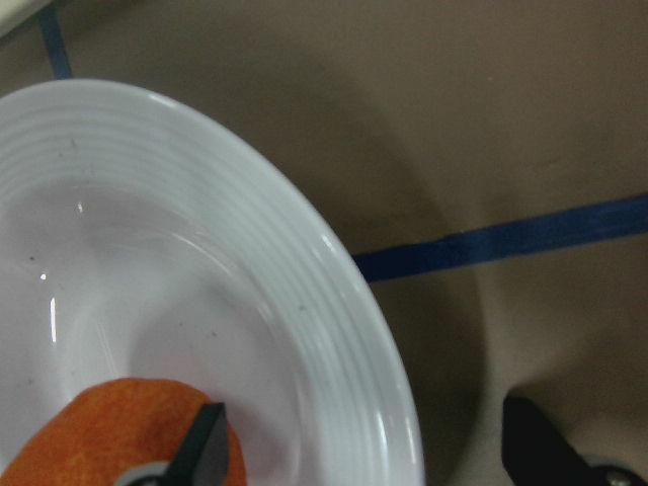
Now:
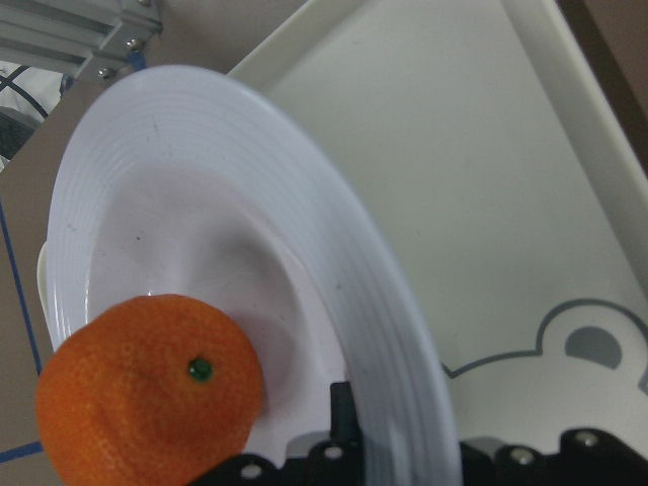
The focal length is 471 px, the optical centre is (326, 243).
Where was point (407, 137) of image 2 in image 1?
out of view
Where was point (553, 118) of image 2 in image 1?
out of view
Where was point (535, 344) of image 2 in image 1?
out of view
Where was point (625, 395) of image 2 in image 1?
out of view
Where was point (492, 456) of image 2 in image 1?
on the gripper
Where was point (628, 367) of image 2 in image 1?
out of view
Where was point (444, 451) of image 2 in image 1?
moved
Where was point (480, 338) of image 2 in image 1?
out of view
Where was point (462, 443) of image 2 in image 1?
on the gripper
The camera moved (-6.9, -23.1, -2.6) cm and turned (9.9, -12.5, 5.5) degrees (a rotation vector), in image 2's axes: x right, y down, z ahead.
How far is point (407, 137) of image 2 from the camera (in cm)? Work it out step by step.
In image 1: out of view, so can't triangulate
Estimated depth ≈ 19.3 cm
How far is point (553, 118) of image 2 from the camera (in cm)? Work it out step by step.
In image 1: out of view, so can't triangulate
Estimated depth ≈ 16.2 cm
